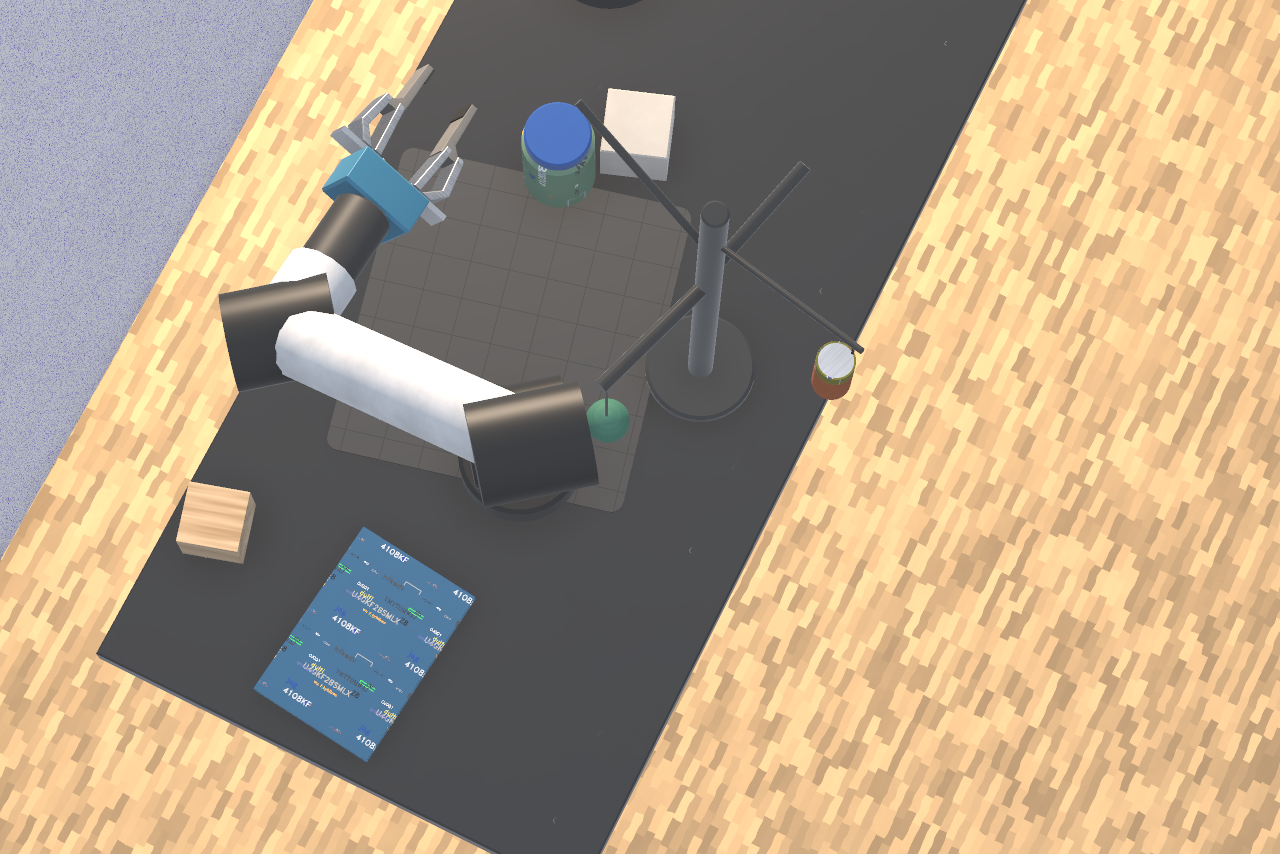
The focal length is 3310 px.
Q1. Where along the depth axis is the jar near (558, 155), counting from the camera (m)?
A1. Depth: 3.06 m.

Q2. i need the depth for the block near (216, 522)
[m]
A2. Looks like 3.04 m.

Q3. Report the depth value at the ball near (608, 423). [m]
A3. Depth: 2.94 m.

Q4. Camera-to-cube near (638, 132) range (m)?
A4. The cube near (638, 132) sits about 3.13 m away.

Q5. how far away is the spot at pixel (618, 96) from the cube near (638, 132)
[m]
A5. ~0.04 m

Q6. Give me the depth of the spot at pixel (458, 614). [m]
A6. I'd estimate 3.06 m.

